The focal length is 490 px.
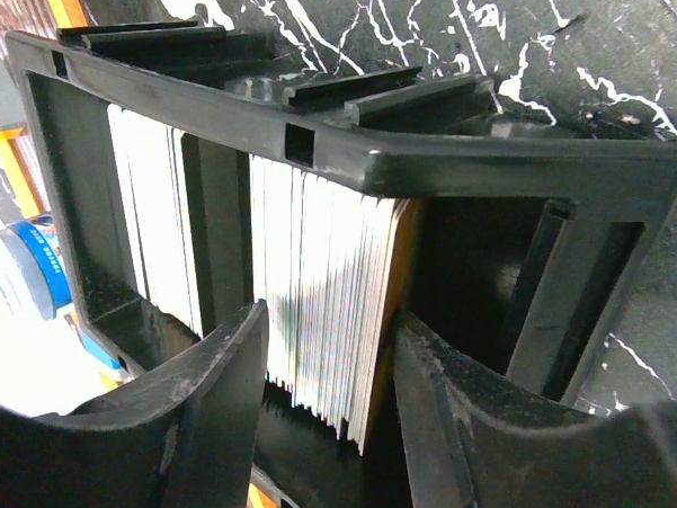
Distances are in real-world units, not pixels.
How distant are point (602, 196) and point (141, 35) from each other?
0.422 ft

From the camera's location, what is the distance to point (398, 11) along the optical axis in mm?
148

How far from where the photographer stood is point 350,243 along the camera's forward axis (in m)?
0.124

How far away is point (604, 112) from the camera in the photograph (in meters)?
0.124

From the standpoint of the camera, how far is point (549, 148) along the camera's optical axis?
0.281 ft

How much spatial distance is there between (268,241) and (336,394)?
52mm

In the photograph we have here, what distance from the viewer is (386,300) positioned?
0.124 meters

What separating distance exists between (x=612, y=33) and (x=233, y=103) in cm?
9.2

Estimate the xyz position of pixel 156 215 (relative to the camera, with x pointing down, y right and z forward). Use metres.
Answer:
(-0.014, -0.064, 0.171)

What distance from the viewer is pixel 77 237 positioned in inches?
7.63

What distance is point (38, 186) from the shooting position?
0.352 meters

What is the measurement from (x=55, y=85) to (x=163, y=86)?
0.253 feet

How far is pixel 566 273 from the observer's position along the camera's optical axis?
4.01 inches

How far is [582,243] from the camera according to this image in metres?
0.098

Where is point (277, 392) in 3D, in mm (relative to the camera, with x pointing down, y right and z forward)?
(49, -21, 171)

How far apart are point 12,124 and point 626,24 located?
0.337 meters

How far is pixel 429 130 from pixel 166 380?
0.077 meters

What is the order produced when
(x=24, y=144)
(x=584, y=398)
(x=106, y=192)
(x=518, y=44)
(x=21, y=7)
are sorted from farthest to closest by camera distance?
1. (x=24, y=144)
2. (x=21, y=7)
3. (x=106, y=192)
4. (x=584, y=398)
5. (x=518, y=44)

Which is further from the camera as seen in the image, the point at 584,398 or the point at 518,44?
the point at 584,398

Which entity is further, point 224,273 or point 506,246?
point 224,273

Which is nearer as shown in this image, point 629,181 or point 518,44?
point 629,181

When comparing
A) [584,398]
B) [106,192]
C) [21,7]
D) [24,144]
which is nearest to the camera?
[584,398]

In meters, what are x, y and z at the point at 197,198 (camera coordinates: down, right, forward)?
(-0.018, -0.045, 0.156)
